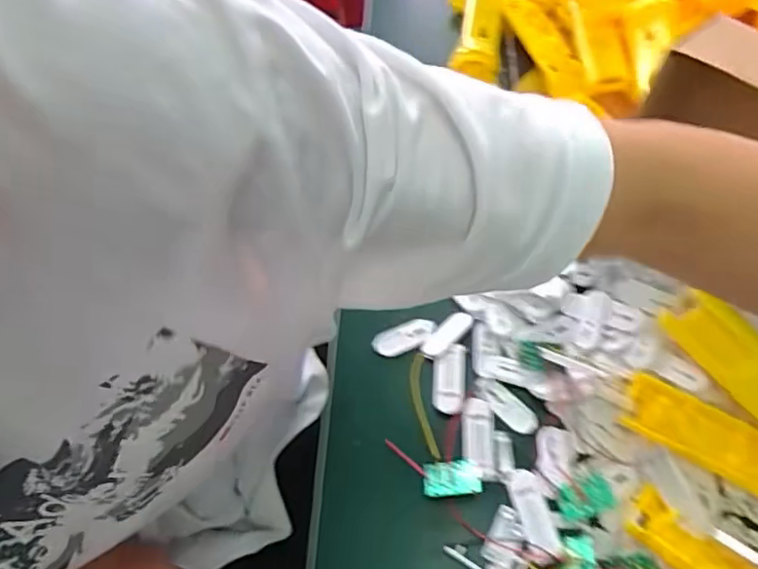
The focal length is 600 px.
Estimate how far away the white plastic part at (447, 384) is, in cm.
46.8
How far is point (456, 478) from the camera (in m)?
0.415
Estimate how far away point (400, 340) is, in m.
0.489
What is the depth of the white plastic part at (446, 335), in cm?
48.9
